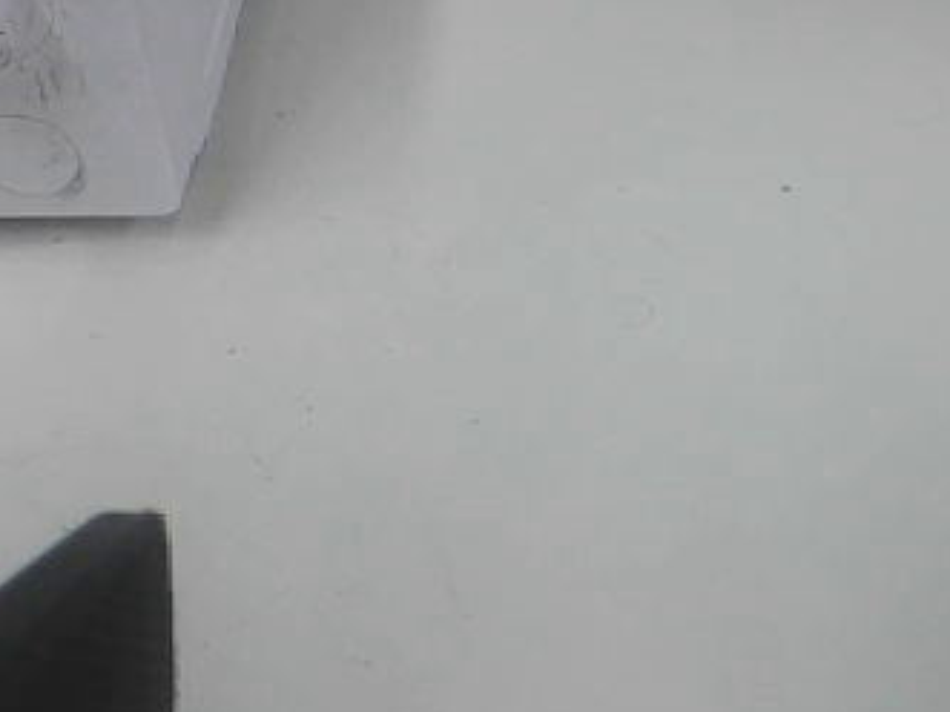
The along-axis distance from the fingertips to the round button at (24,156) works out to 36 centimeters.
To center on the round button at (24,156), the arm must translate left.
